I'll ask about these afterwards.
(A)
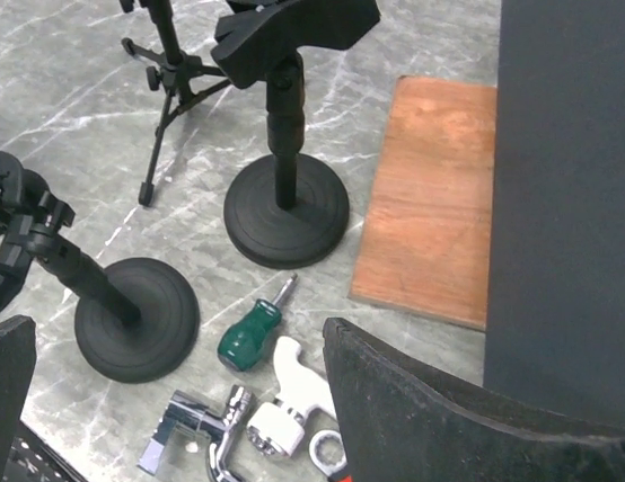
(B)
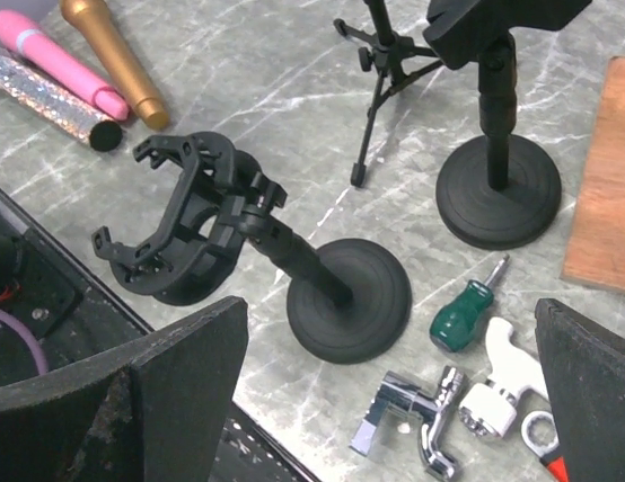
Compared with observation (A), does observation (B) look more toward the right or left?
left

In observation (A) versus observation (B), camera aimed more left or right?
right

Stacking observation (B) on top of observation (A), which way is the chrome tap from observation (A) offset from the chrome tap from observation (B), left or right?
left

